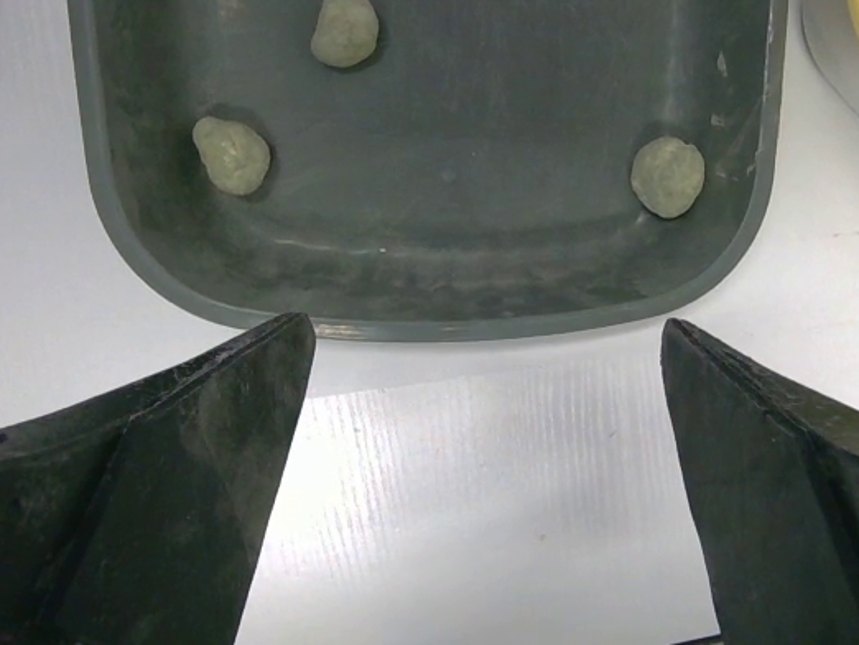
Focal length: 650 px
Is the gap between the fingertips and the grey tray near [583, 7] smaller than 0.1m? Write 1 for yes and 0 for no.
0
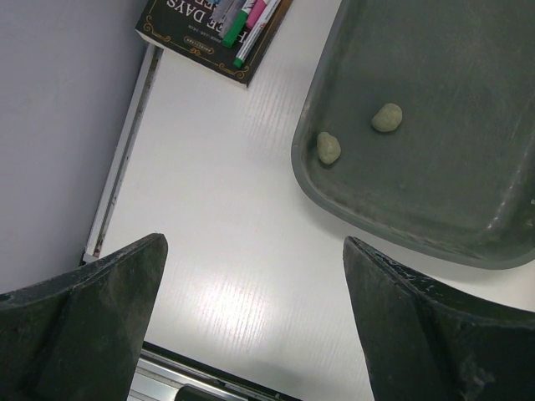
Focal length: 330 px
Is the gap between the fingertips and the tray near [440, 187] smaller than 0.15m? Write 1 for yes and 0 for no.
0
